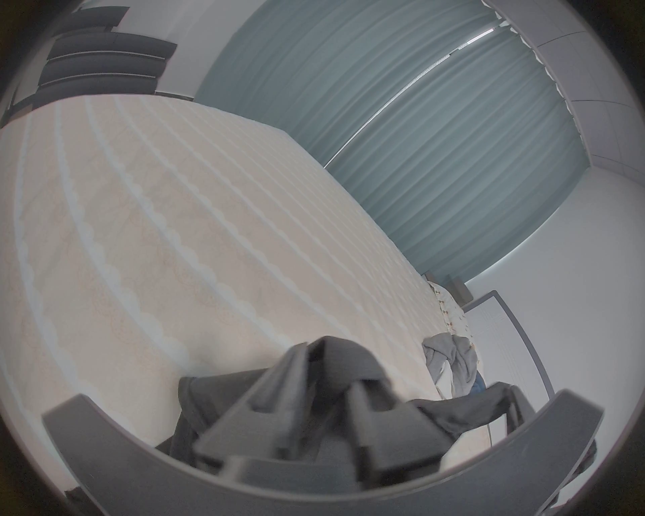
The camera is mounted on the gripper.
**Question:** Work out how far the surface at (336, 162) is from the camera's viewpoint. Use a full sentence.
**Answer:** The z-distance from the camera to the surface at (336, 162) is 126.1 cm.

**Question:** Is it the surface at (423, 194) or the surface at (311, 210) that's closer to the camera? Use a full sentence.
**Answer:** In this photo, of the surface at (423, 194) and the surface at (311, 210), the one closer to the camera is the surface at (311, 210).

**Question:** Estimate the distance from the camera to the surface at (424, 227). Use a full sentence.
**Answer:** The distance from the camera to the surface at (424, 227) is 132.0 cm.

